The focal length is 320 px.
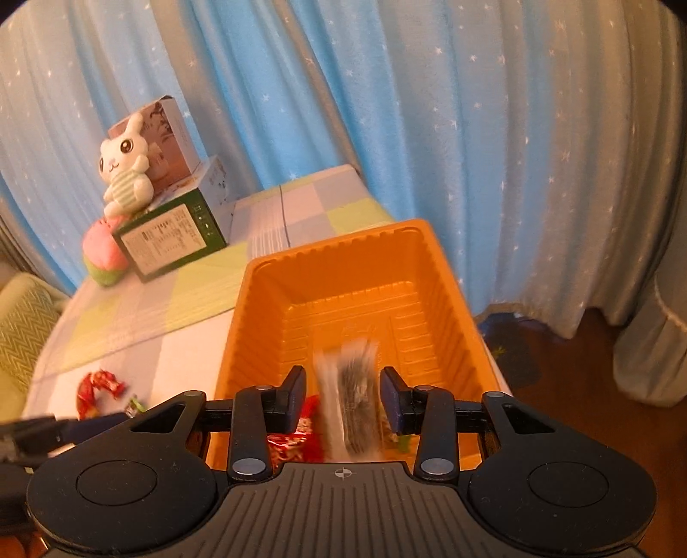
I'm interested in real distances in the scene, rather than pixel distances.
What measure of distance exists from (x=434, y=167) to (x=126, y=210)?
2.300ft

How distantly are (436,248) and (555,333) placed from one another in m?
1.074

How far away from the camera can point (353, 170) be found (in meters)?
0.680

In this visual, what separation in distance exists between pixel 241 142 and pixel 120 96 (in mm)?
421

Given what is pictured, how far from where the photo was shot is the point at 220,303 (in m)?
0.443

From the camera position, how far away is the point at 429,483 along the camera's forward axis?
54mm

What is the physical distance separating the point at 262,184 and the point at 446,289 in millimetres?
673

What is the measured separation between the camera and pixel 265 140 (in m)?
0.753

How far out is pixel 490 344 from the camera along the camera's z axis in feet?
3.631

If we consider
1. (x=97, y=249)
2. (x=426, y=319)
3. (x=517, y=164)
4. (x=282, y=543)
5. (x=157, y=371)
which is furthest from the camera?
(x=517, y=164)

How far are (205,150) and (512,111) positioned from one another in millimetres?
767

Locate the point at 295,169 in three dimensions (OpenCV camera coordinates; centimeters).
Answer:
(-12.6, -34.4, 81.5)

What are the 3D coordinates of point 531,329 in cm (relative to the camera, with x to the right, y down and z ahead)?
(74.1, 12.4, 110.4)

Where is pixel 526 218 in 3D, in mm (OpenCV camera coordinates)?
(554, -236, 836)

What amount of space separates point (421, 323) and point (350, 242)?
0.118m

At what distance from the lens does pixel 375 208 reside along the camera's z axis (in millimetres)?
523

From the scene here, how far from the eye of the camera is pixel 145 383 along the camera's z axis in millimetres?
363

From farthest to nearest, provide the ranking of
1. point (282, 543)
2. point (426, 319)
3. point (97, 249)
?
point (97, 249) > point (426, 319) > point (282, 543)

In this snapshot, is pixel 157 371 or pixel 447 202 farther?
pixel 447 202

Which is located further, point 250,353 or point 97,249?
point 97,249

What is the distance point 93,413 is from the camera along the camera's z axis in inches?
12.86

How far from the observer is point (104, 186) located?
0.775m
